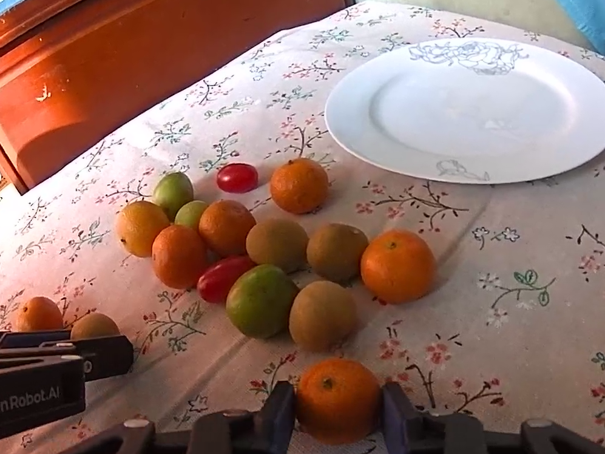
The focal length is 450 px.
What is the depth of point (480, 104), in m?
0.287
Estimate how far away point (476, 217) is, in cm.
22.6
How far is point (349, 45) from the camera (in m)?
0.403
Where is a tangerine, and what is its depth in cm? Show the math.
Pixel: (337, 392)
Edge pixels: (336, 357), (340, 444)
Size in pixels = √((340 - 336)² + (444 - 357)²) = 87 px
Real size ≈ 2.7 cm
Depth = focal length · real size / size in pixels = 450 · 2.7 / 87 = 14.0 cm
